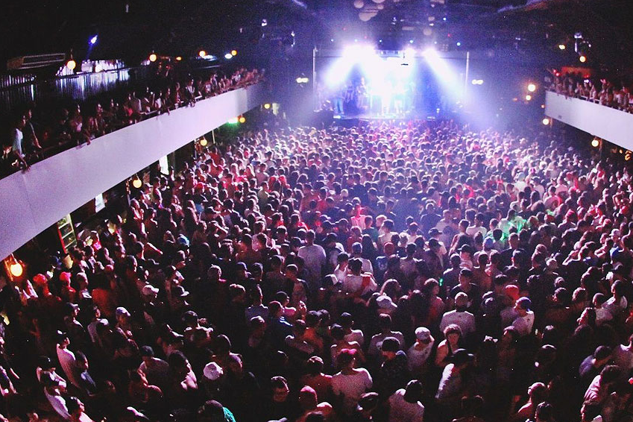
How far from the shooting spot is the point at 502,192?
36.5 feet

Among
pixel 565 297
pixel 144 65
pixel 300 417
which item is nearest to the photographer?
pixel 300 417

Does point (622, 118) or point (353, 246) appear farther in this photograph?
point (622, 118)

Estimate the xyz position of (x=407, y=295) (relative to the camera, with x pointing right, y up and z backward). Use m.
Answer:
(1.08, -0.98, -6.71)

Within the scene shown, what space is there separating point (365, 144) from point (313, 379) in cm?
1276

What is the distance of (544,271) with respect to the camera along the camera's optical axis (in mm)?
7088

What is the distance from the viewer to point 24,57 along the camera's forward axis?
9.00 meters

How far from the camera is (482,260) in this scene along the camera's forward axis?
728cm

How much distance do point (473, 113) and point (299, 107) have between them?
782 centimetres

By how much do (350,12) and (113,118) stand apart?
36.0 feet

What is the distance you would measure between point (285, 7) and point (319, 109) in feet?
28.9

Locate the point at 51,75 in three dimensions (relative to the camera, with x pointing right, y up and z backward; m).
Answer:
(-4.46, 2.32, -10.39)

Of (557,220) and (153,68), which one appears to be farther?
(153,68)

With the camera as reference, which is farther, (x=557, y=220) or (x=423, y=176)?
(x=423, y=176)

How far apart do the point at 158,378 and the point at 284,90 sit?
1982 cm

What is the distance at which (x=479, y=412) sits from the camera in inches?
188

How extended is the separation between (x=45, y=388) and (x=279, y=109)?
20095mm

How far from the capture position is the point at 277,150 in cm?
1722

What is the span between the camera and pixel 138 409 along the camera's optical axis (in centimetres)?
556

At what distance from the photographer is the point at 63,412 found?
5194mm

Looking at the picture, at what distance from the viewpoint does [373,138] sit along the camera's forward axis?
19.2 m

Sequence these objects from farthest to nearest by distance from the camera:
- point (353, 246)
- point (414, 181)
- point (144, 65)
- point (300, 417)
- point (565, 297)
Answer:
1. point (144, 65)
2. point (414, 181)
3. point (353, 246)
4. point (565, 297)
5. point (300, 417)

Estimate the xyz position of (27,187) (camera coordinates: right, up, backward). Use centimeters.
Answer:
(-348, 30, -750)
